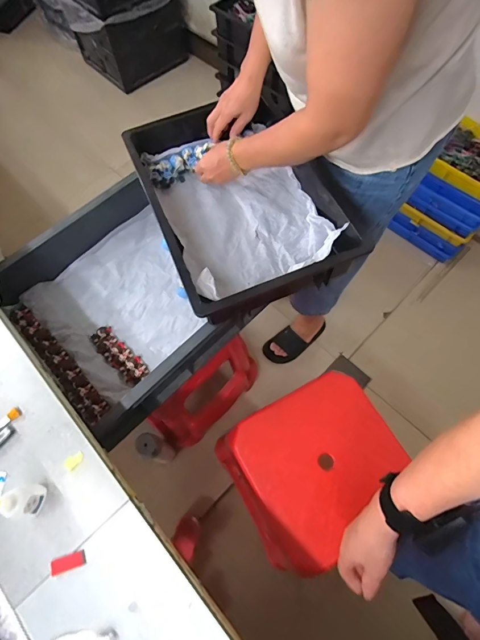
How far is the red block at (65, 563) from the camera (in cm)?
38.5
